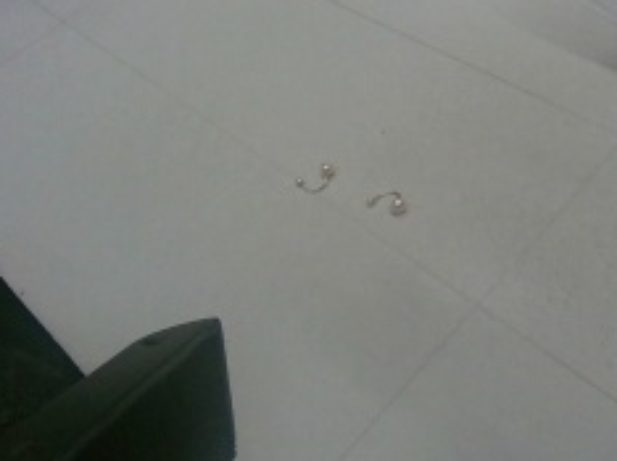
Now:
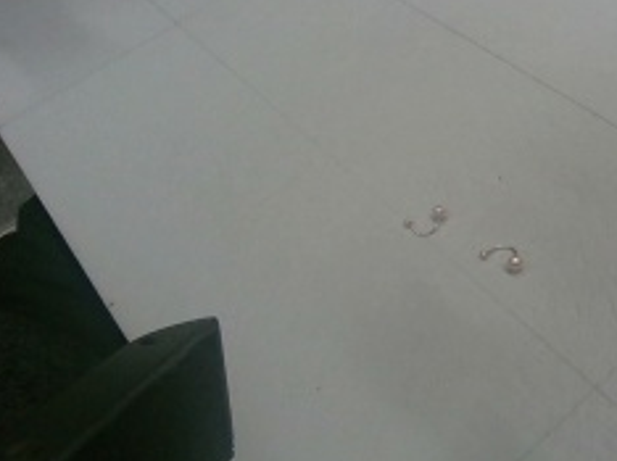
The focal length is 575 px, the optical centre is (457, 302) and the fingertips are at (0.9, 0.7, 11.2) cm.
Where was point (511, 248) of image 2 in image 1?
[395, 193]
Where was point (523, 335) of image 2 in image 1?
[410, 269]
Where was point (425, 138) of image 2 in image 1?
[310, 103]
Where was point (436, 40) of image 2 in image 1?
[314, 11]
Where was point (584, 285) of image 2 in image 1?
[462, 217]
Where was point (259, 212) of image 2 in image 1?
[159, 190]
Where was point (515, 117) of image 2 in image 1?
[392, 74]
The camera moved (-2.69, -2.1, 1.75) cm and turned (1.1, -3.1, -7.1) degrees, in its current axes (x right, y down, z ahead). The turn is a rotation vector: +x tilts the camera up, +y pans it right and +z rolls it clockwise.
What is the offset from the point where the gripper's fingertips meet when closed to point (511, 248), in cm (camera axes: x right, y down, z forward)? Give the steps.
Same point in image 1: (395, 193)
Lens distortion: small
Corrected for the turn = (395, 193) rotated by (-1.1, 3.1, 7.1) degrees = (440, 200)
Shift in x = 440 - 511 = -71 px
Pixels from centre = 440 - 457 = -17 px
Depth = (focal length * move right - pixels from centre * move ahead) / shift = (575 * (-2.69) - (-17) * 1.75) / (-71) = (-1546.75 - (-29.75)) / (-71) = -1517 / (-71) = 21.4 cm
Right of the camera = (x - centre x) * depth / focal length = (511 - 457) * 21.4 / 575 = 2.0 cm
Down from the camera = (y - centre y) * depth / focal length = (248 - 302) * 21.4 / 575 = -2.0 cm
From the fingertips = (right, down, depth) - fingertips = (2.0, -2.0, 21.4) - (0.9, 0.7, 11.2) = (1.1, -2.7, 10.2) cm
Would the fingertips close on that exact spot? no
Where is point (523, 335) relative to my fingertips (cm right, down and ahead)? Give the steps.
Same point in image 1: (410, 269)
Lens distortion: small
Corrected for the turn = (410, 269) rotated by (-1.1, 3.1, 7.1) degrees = (445, 277)
Shift in x = 445 - 523 = -78 px
Pixels from centre = 445 - 457 = -12 px
Depth = (focal length * move right - pixels from centre * move ahead) / shift = (575 * (-2.69) - (-12) * 1.75) / (-78) = (-1546.75 - (-21)) / (-78) = -1525.75 / (-78) = 19.6 cm
Right of the camera = (x - centre x) * depth / focal length = (523 - 457) * 19.6 / 575 = 2.2 cm
Down from the camera = (y - centre y) * depth / focal length = (335 - 302) * 19.6 / 575 = 1.1 cm
From the fingertips = (right, down, depth) - fingertips = (2.2, 1.1, 19.6) - (0.9, 0.7, 11.2) = (1.3, 0.4, 8.4) cm
Would the fingertips close on that exact spot? no
